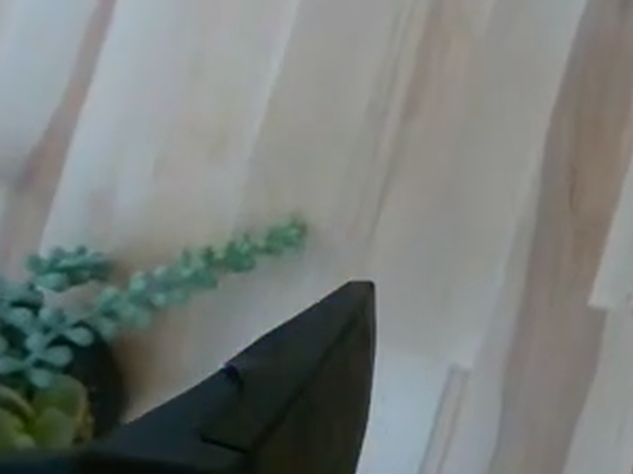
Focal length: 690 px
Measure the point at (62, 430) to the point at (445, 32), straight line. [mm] 240 mm
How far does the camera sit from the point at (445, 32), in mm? 328 mm
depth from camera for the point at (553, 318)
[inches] 13 in
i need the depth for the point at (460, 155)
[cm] 33 cm
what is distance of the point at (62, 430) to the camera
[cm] 30 cm
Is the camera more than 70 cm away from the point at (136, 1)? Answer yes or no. no
